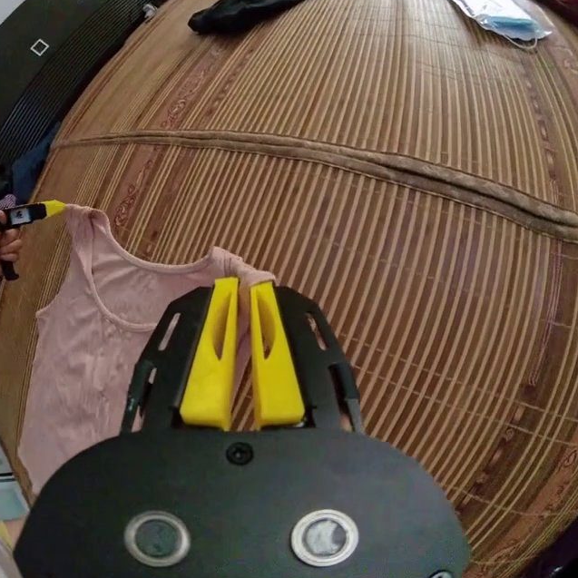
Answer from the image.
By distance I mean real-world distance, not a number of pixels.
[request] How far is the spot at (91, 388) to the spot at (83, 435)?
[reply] ~11.0 cm
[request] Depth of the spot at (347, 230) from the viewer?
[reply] ~27.9 cm
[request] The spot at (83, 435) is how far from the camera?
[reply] ~34.5 cm
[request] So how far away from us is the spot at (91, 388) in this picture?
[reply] ~35.7 cm
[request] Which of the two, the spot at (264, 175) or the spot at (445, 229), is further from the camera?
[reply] The spot at (264, 175)
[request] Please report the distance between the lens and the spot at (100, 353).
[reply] ~36.2 cm
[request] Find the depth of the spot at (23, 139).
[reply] ~66.0 cm
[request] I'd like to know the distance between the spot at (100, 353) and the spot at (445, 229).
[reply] ~53.9 cm
